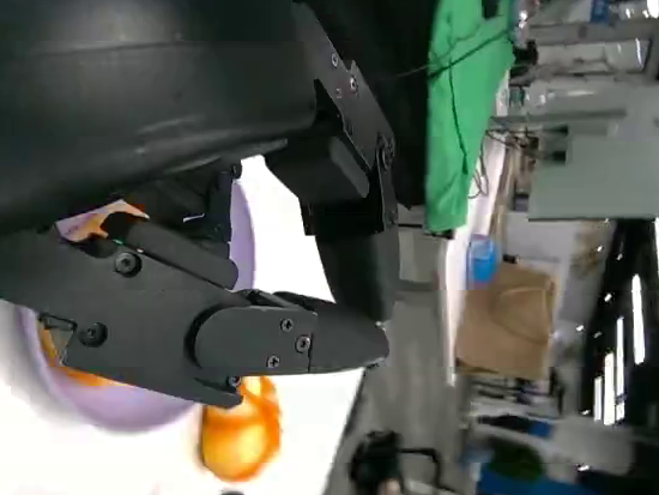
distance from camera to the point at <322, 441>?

62.6 cm.

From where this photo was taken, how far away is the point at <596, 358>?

491.3 cm.

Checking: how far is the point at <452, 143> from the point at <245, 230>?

52.7 cm.

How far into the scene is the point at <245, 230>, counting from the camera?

38.1 cm.

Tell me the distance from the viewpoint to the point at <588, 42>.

478.6 cm.

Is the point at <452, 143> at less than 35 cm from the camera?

No.

